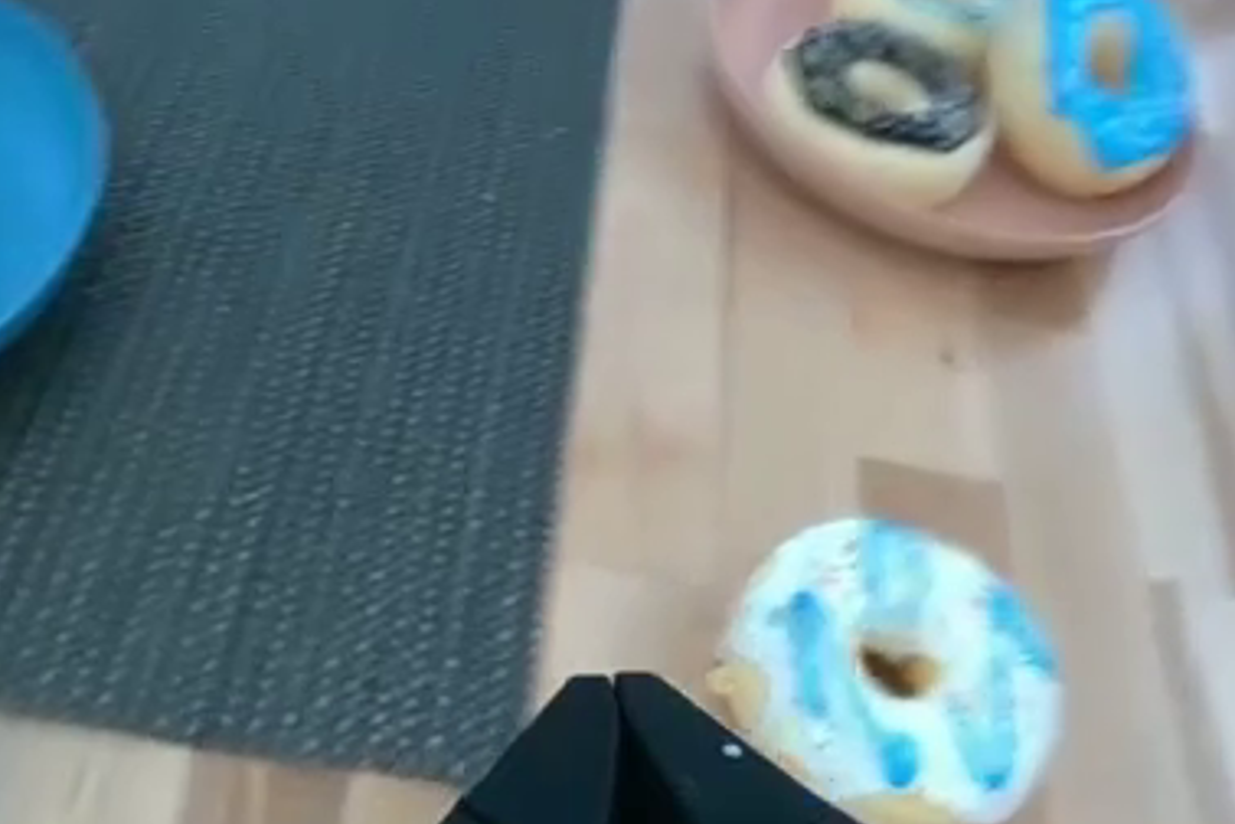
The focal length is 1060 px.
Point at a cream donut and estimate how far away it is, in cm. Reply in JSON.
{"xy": [883, 678], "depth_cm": 26.2}
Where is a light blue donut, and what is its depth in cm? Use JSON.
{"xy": [1128, 122], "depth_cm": 36.7}
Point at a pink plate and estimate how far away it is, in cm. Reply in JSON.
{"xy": [1007, 220], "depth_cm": 37.3}
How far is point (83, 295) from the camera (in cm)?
30.4
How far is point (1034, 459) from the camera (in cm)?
32.7
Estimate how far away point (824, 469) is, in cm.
31.2
